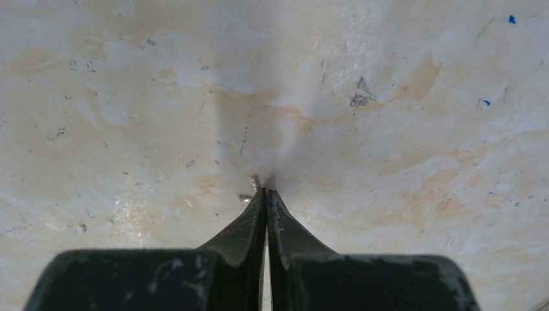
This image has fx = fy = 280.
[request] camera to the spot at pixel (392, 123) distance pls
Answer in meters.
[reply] 0.131 m
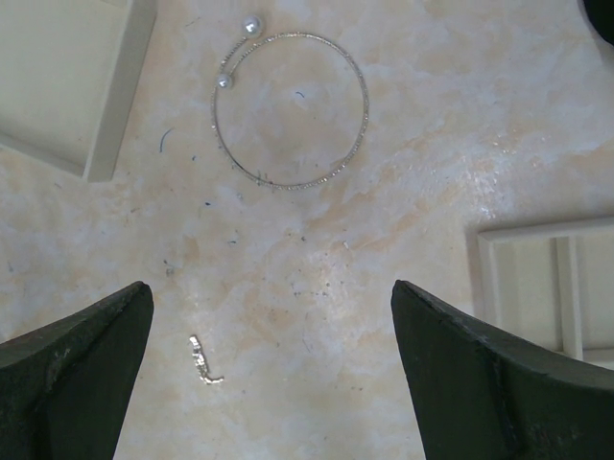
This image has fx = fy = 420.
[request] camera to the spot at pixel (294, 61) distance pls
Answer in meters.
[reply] 0.283 m
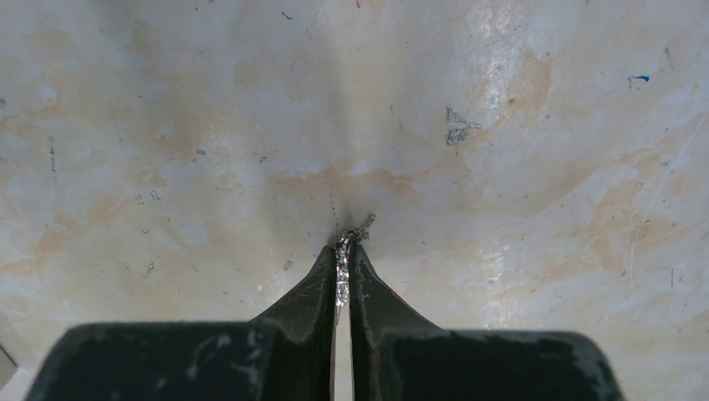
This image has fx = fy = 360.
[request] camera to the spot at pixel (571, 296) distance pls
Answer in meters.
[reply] 0.161 m
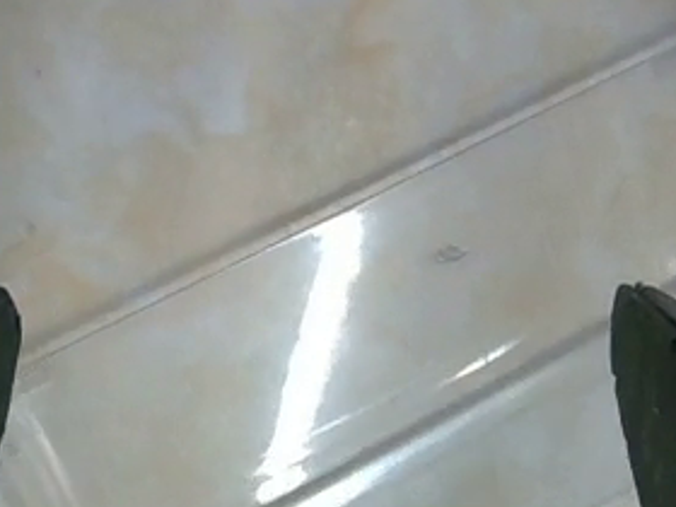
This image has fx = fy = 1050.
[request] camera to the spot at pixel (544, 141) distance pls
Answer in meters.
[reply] 0.292 m
